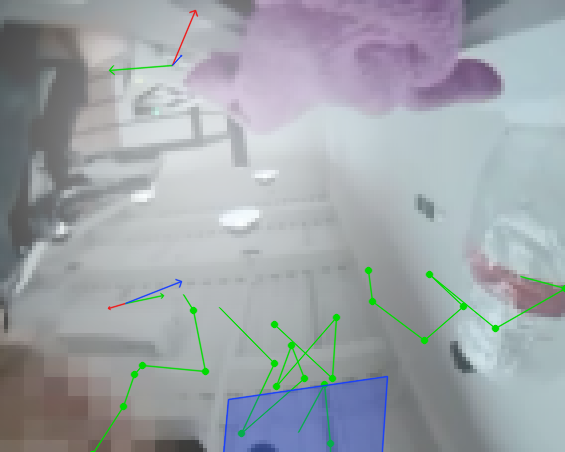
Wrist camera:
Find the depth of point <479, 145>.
0.8 meters
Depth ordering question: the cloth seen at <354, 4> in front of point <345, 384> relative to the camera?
Yes
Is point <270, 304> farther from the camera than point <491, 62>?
Yes
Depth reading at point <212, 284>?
4.0 meters
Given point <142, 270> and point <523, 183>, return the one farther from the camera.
Point <142, 270>
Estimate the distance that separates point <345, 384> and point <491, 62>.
2.6 meters
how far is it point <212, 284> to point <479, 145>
3.8 meters
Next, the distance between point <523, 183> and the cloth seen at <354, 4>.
0.3 meters
